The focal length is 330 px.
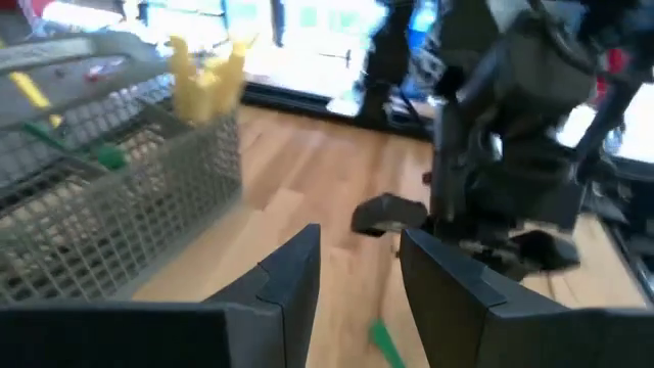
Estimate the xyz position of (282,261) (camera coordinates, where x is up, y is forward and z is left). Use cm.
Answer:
(-1.7, 7.7, 1.1)

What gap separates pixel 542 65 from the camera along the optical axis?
0.635 ft

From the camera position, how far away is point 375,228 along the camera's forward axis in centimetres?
24.8

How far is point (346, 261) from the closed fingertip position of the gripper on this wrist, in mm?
264

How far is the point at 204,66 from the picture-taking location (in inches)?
11.65

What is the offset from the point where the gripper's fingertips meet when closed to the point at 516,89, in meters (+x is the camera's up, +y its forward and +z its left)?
(0.077, 0.086, -0.101)

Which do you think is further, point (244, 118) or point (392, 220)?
point (244, 118)

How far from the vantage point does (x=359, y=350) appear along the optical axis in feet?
0.95

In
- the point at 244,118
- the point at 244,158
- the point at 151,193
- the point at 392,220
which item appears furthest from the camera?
the point at 244,118

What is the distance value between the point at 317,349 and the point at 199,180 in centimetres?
20.3

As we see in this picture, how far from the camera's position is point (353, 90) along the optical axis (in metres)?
0.71

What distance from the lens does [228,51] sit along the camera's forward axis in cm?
31.3

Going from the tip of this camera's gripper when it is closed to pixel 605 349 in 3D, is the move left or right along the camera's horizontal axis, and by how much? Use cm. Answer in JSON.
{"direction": "right", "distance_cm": 2.1}

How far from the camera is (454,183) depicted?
0.814 ft

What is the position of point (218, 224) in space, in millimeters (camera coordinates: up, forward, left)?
(-45, 397, 134)

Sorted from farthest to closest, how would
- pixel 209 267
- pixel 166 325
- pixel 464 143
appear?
pixel 209 267
pixel 464 143
pixel 166 325

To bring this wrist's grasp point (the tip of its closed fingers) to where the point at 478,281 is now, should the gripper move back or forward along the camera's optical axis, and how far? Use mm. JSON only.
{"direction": "back", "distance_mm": 41}

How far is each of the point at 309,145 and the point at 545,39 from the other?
1.298ft

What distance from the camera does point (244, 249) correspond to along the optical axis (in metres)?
0.37

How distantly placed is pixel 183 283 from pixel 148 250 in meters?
0.05

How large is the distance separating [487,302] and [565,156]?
18.7 cm

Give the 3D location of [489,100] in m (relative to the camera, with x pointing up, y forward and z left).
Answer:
(0.059, 0.223, -0.108)

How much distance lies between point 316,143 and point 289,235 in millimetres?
217

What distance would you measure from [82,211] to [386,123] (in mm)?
481

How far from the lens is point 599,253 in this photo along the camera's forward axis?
1.318 ft

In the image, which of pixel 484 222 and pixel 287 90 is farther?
pixel 287 90

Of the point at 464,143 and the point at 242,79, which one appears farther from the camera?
the point at 242,79
